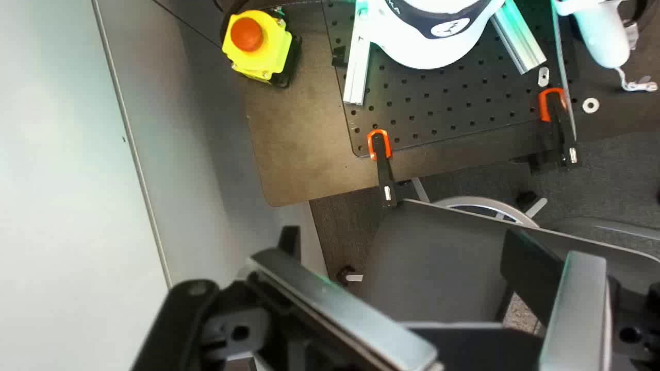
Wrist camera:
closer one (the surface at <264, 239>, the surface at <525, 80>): surface at <525, 80>
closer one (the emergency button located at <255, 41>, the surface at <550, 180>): emergency button located at <255, 41>
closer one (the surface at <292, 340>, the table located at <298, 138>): surface at <292, 340>
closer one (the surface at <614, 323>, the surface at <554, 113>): surface at <614, 323>
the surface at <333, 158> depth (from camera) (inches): 21.5
